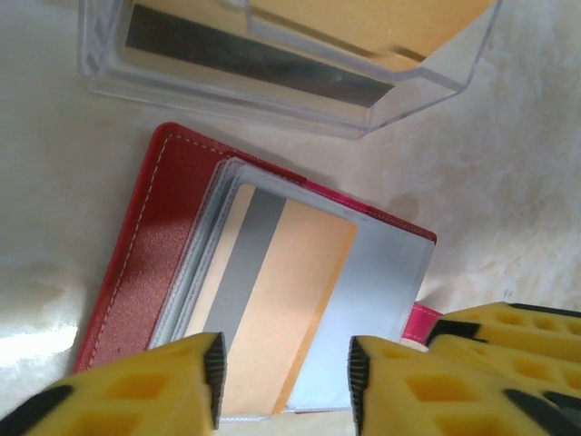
Q1. I wonder if the point at (57, 127) is further away from the camera than the card seen at (281, 291). Yes or no?
A1. no

Q2. I wonder if the point at (390, 313) is further away from the camera than the point at (192, 331). Yes or no?
A2. yes

Q3. I wonder if the point at (199, 303) is further away from the camera than the point at (89, 388). Yes or no?
A3. yes

